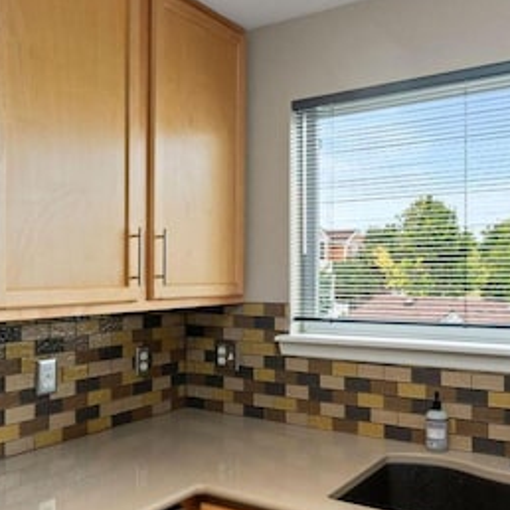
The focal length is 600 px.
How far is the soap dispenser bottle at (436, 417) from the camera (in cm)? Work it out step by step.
Opposite edges: (437, 391), (437, 451)
True size ≈ 18.6 cm
Size in pixels = 451 - 391 = 60 px
Distance = focal length · true size / size in pixels = 600 · 18.6 / 60 = 186.0 cm
